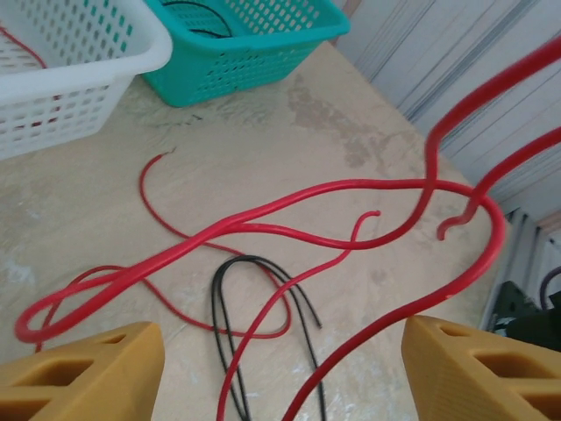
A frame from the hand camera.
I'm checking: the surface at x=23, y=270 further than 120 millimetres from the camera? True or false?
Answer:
true
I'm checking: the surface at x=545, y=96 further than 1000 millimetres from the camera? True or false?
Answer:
false
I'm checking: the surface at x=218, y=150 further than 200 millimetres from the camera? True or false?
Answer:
true
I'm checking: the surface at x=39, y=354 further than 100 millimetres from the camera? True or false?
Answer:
false
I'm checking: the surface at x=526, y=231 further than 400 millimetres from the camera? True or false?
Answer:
true
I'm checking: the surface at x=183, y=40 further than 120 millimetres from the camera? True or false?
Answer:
true
